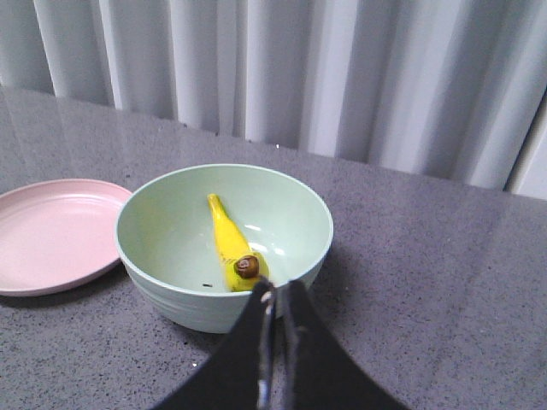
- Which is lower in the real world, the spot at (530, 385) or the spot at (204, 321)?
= spot at (530, 385)
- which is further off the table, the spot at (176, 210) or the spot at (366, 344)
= spot at (176, 210)
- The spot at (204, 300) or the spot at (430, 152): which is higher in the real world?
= spot at (204, 300)
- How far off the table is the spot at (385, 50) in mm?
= 178
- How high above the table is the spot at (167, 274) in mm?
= 27
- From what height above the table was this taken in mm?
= 324
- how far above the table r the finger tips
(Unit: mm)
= 234
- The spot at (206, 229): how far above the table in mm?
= 33
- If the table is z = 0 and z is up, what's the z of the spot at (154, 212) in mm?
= 71
